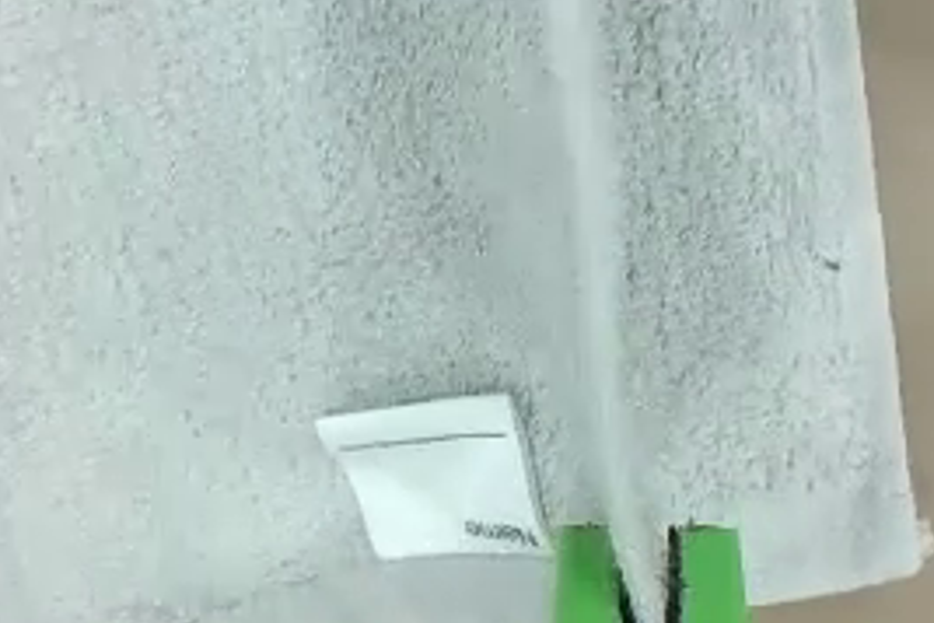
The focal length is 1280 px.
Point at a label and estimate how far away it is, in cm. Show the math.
Location: (432, 474)
Edge pixels: (355, 495), (531, 468)
Apparent size = sqrt((531 - 355)**2 + (495 - 468)**2) = 178 px
Physical size ~ 2.7 cm
Depth = focal length * physical size / apparent size = 1280 * 2.7 / 178 = 19.4 cm
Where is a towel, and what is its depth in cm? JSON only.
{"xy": [148, 61], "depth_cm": 16.2}
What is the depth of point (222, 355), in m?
0.18
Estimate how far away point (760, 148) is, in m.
0.18
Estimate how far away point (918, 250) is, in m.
0.19
